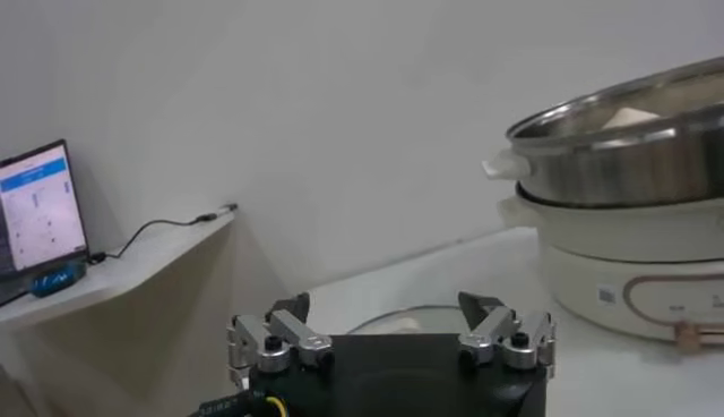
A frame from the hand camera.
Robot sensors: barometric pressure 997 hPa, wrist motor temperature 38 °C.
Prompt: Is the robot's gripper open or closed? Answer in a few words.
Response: Open, with fingers apart

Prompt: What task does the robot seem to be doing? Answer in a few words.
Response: Loading or unloading a steamer pot

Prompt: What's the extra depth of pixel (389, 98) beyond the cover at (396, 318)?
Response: roughly 5.2 inches

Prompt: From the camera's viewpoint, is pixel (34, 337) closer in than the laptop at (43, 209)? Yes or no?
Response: no

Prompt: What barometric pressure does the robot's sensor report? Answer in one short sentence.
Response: The barometric pressure reading is 997 hPa.

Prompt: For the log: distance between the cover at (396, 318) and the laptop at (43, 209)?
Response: roughly 29.3 inches

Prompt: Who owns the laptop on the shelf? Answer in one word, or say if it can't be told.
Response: Unknown

